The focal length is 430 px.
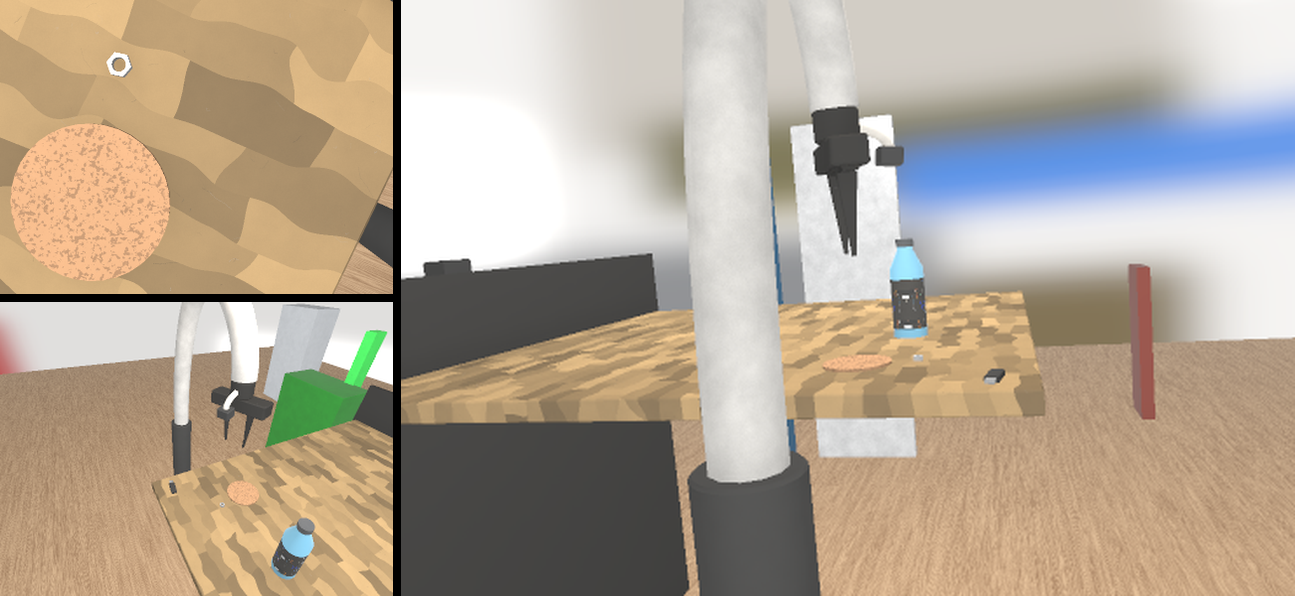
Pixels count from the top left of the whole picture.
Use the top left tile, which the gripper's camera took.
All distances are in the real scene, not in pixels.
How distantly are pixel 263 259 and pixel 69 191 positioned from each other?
0.421ft

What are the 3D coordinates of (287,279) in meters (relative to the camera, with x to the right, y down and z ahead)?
(0.057, 0.083, 0.270)

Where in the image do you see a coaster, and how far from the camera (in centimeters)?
(90, 202), 26.3 centimeters

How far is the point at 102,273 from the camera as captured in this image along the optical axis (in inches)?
10.46

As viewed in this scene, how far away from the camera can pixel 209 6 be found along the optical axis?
0.26m

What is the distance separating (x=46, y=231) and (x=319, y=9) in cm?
21.3

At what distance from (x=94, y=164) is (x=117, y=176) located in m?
0.01

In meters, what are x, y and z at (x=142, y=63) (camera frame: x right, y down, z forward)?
(-0.032, -0.050, 0.262)

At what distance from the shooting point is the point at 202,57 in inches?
10.30

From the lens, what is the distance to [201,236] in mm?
268

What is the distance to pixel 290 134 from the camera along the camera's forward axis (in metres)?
0.27

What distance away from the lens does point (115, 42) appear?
0.26m

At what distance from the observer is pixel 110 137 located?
0.26 meters

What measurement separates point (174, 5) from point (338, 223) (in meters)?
0.17

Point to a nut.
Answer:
(114,59)

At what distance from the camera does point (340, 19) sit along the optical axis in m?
0.26
